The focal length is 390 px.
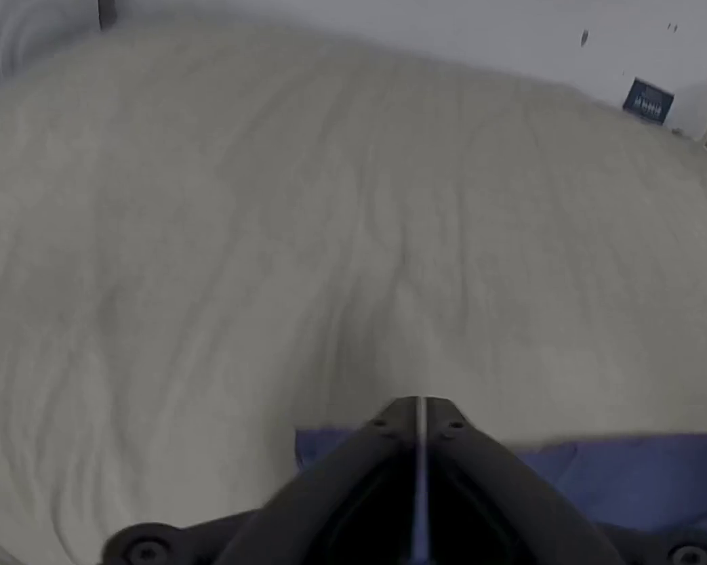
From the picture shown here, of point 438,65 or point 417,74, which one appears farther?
point 438,65

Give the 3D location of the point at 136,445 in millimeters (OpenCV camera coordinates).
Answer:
(-157, 118, 237)

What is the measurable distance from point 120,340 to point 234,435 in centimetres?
12.5

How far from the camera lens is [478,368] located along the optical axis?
1.015 ft

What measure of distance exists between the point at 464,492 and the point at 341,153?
46.7 cm

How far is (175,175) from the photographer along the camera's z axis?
420 mm

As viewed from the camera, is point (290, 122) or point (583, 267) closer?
point (583, 267)

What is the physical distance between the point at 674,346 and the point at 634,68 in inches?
39.66

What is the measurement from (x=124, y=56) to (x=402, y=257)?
0.788 metres

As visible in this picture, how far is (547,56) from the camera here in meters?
0.888

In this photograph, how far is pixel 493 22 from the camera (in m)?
0.856

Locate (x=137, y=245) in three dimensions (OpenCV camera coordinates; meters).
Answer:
(-0.216, -0.030, 0.348)

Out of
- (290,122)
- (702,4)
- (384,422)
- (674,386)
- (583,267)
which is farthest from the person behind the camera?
(702,4)

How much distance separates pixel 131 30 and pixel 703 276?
4.640 ft

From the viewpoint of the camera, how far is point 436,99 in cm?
66.0

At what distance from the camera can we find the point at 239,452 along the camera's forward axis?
24.7 cm

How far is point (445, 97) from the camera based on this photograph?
2.221 feet

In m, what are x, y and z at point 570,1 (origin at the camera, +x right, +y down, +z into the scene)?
(0.578, -0.782, 0.746)

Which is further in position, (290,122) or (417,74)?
(417,74)

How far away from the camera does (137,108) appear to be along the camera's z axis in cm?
51.6

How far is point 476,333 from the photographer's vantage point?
13.06 inches

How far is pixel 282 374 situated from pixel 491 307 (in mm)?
202

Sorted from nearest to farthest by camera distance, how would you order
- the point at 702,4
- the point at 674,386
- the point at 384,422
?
the point at 384,422 < the point at 674,386 < the point at 702,4
